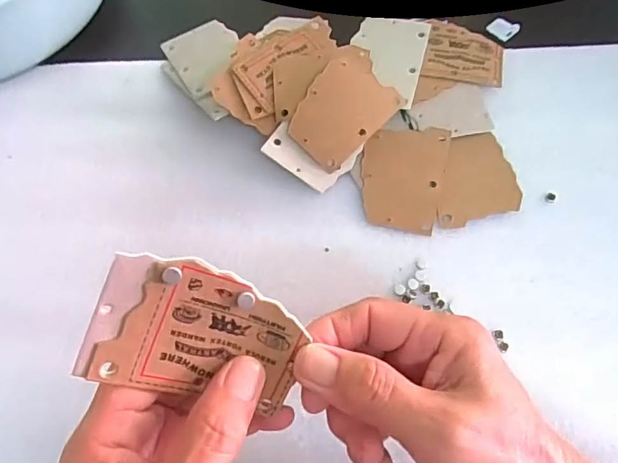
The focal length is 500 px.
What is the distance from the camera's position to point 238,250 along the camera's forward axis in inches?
12.77

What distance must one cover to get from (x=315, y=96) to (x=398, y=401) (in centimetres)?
22.4

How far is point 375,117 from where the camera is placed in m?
0.350

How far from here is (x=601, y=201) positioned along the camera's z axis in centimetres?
33.1

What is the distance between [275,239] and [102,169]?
0.131 m

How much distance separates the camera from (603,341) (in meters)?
0.300

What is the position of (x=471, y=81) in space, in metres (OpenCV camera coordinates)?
(0.121, -0.111, 0.374)

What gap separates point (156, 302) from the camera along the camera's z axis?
19.2cm

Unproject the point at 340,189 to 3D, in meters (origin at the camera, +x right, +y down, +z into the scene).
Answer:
(0.021, -0.029, 0.341)

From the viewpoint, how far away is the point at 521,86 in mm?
371

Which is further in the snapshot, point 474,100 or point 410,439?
point 474,100

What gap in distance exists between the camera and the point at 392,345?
216mm

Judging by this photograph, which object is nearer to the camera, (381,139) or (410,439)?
(410,439)

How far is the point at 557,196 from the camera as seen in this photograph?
0.334 metres

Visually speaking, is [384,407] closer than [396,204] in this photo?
Yes

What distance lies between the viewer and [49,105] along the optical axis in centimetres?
37.4

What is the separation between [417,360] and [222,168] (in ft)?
0.633

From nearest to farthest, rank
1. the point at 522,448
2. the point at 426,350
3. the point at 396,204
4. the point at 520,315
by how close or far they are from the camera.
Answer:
the point at 522,448
the point at 426,350
the point at 520,315
the point at 396,204

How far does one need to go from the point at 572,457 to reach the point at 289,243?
0.628ft

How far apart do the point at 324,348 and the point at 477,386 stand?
6.0 cm

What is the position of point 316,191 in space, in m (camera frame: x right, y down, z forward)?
(0.005, -0.027, 0.339)

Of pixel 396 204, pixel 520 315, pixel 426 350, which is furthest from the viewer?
pixel 396 204

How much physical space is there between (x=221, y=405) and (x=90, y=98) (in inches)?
11.09
